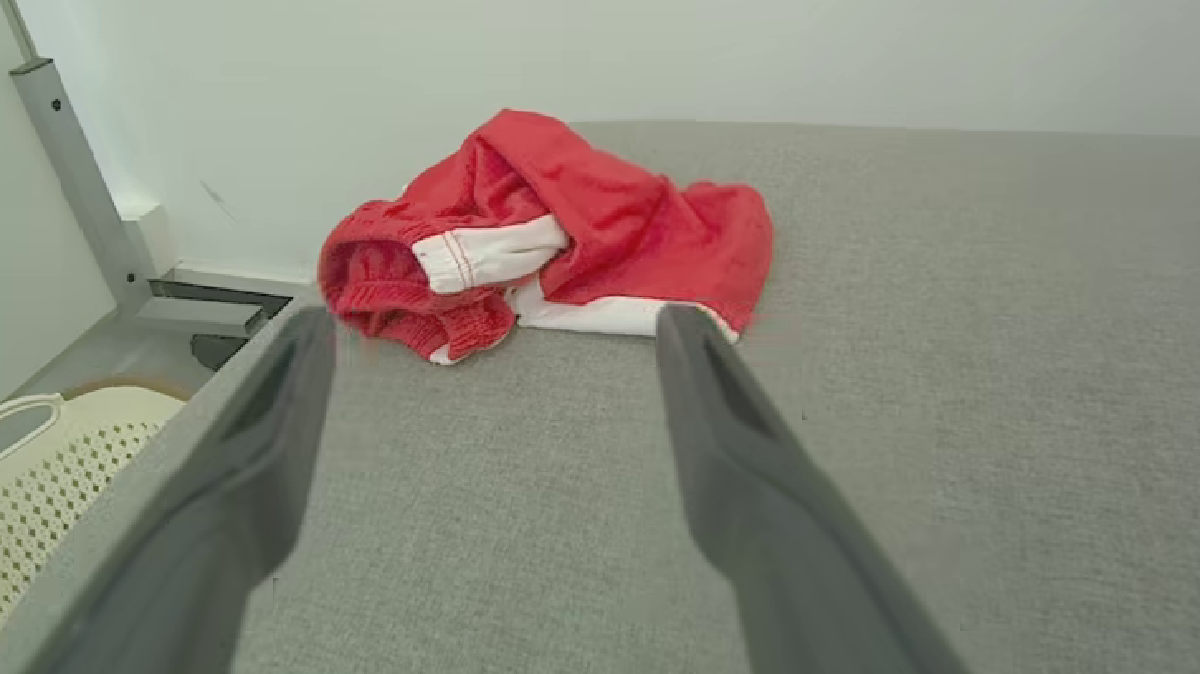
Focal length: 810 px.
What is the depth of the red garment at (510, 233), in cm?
36.6
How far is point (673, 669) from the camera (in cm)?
22.8
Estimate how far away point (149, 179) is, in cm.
101.2
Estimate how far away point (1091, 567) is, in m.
0.225
